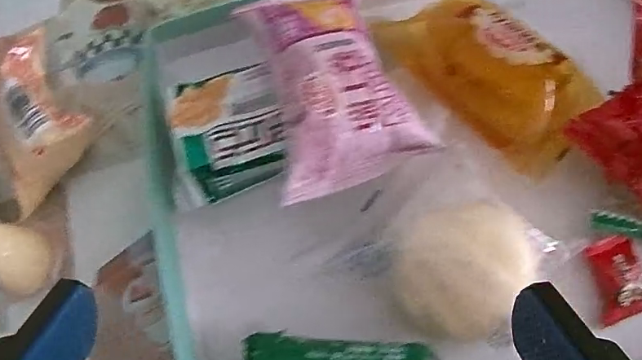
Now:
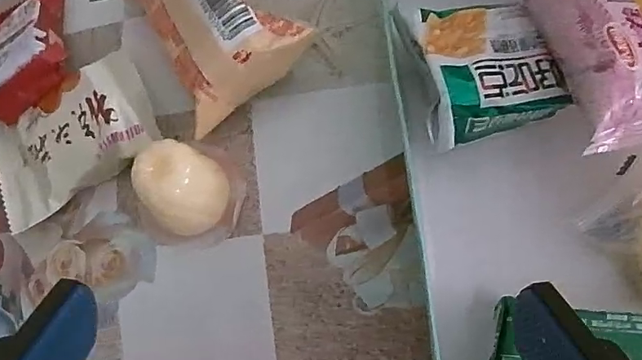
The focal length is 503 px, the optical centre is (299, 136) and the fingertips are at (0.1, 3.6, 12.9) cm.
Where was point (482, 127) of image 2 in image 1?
[229, 184]
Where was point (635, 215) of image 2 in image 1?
[380, 250]
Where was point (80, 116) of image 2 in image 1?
out of view
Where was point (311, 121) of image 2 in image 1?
[110, 192]
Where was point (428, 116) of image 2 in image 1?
[175, 181]
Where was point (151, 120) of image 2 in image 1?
out of view
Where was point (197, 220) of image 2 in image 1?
[23, 283]
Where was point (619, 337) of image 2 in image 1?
out of view
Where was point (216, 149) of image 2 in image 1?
[41, 223]
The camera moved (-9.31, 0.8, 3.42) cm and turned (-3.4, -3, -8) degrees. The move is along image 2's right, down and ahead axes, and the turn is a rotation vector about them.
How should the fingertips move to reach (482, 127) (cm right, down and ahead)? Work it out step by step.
In image 1: (229, 184)
Lens distortion: small
Corrected for the turn = (229, 184) rotated by (3.4, 3, 8) degrees = (252, 146)
Parallax in x = 252 − 482 = -230 px
Pixels from centre = 252 − 299 = -47 px
Depth = (focal length × move right − pixels from centre × move ahead) / parallax = (503 × (-9.31) − (-47) × 3.42) / (-230) = (-4682.93 − (-160.74)) / (-230) = -4522.19 / (-230) = 19.7 cm
Right of the camera ≈ 7.5 cm
Down from the camera ≈ -0.4 cm
Offset = (right, down, depth) − fingertips = (7.5, -0.4, 19.7) − (0.1, 3.6, 12.9) = (7.4, -4.0, 6.8) cm
If I closed now, would that point be between the fingertips? no
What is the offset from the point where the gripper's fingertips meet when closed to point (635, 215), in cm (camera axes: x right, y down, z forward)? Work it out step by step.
In image 1: (380, 250)
Lens distortion: too large to triangulate
Depth by eye ≈ 15.7 cm
Right of the camera ≈ 12.6 cm
Down from the camera ≈ 3.0 cm
Offset = (right, down, depth) − fingertips = (12.6, 3.0, 15.7) − (0.1, 3.6, 12.9) = (12.5, -0.6, 2.8) cm
If I closed now, would that point be between the fingertips? no
